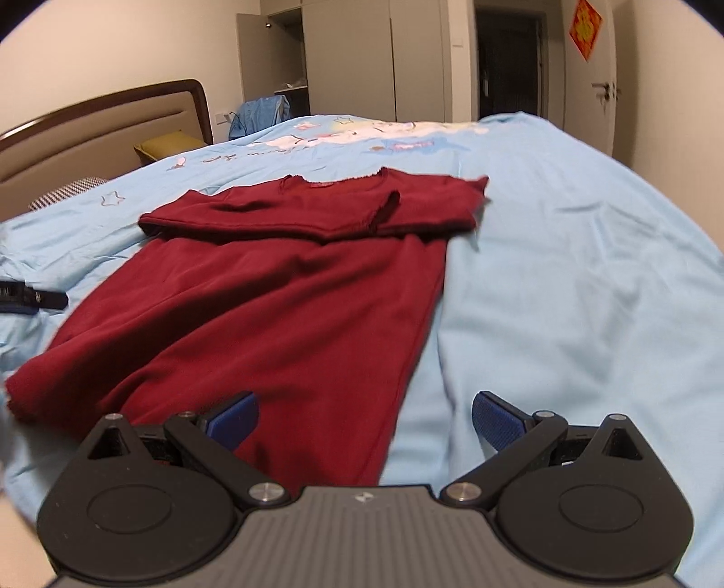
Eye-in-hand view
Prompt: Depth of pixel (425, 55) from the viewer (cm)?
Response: 217.3 centimeters

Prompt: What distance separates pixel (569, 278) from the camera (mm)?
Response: 246 millimeters

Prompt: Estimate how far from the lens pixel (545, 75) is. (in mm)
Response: 2817 millimeters

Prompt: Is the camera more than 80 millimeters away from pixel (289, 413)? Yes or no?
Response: Yes

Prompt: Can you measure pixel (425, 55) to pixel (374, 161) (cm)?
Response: 242.6 centimeters

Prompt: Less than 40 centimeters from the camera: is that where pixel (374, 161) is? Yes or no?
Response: No

